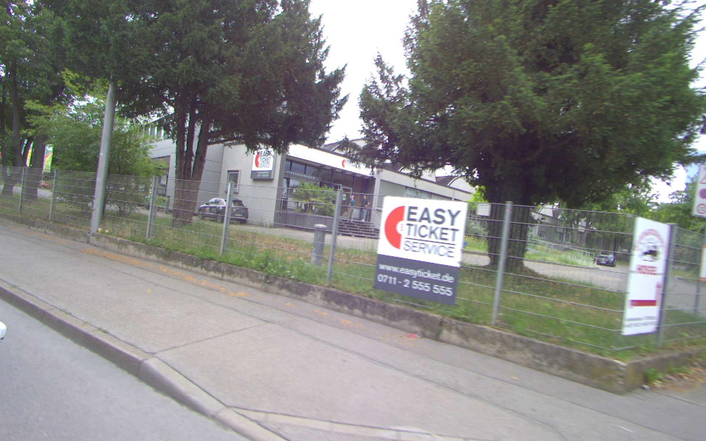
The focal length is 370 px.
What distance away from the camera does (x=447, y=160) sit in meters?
10.0

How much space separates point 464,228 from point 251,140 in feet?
30.9

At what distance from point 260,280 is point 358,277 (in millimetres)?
1685

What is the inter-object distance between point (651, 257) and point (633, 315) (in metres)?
0.72

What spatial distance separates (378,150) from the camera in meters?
10.6

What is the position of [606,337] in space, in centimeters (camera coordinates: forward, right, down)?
(466, 321, 143)

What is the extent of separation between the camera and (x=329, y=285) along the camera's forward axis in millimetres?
5797

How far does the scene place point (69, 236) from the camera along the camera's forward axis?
388 inches

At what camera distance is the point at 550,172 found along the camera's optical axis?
958 cm

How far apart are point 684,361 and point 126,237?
10267 millimetres

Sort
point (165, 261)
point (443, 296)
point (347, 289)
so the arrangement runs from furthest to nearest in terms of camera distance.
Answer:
point (165, 261), point (347, 289), point (443, 296)

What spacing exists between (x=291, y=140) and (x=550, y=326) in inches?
456

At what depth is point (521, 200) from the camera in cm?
916

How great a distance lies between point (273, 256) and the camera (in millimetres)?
7362

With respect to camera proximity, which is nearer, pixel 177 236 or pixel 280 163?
pixel 177 236

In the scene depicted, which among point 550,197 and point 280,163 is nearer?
point 550,197

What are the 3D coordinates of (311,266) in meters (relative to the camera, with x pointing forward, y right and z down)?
(6.43, -0.71, 0.77)

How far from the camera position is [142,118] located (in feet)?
44.2

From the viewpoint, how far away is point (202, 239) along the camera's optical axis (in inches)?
349

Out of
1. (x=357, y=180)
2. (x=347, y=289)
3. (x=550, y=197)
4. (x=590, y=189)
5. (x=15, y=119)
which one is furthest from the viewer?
(x=357, y=180)

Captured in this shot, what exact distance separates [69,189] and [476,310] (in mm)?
12767

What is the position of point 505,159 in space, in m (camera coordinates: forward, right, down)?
(8.36, 3.41, -1.32)

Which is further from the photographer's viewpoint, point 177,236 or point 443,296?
point 177,236
